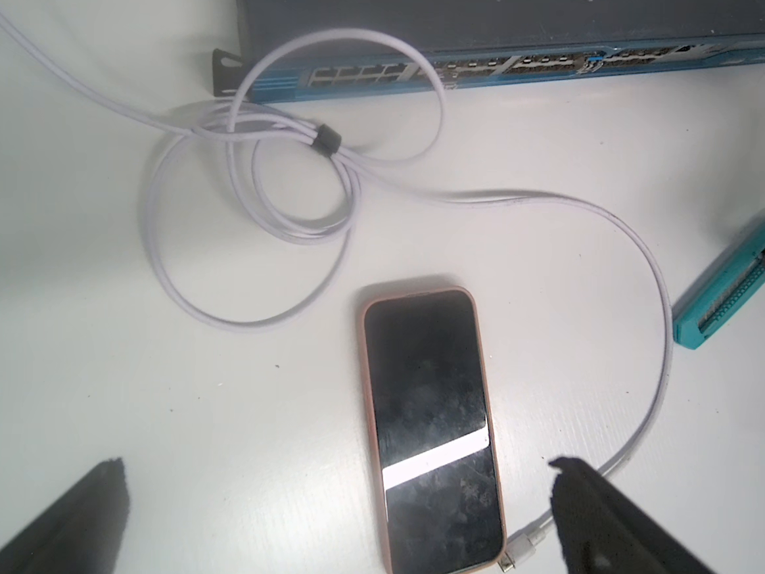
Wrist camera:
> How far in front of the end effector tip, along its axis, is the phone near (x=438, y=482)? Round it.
10 cm forward.
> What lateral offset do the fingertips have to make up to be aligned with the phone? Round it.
6 cm right, roughly.
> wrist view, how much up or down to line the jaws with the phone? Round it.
Offset is 15 cm down.
